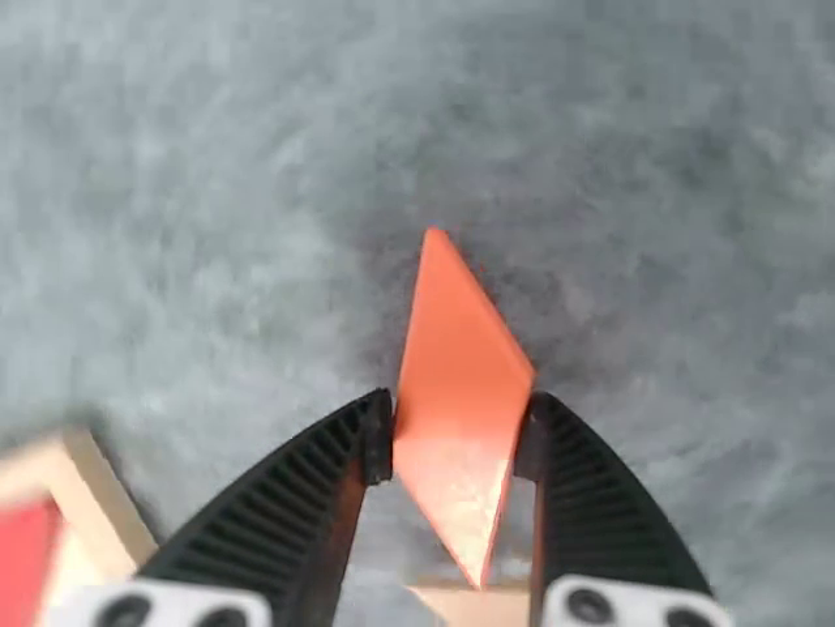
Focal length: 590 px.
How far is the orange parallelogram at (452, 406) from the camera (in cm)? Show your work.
True size ≈ 2.5 cm
Opposite edges: (398, 397), (520, 419)
Size in pixels = √((520 − 398)² + (419 − 397)²) = 124 px
Distance = focal length × true size ÷ size in pixels = 590 × 2.5 ÷ 124 = 11.9 cm
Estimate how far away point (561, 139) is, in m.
0.114
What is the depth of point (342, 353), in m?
0.130
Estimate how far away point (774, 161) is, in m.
0.110
